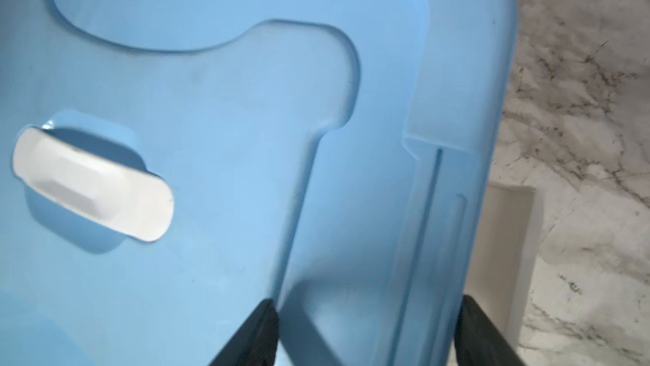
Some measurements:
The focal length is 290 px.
fingers to the blue lid forward along the approach axis:
5.1 centimetres
left or right from the jaws to the blue lid:
left
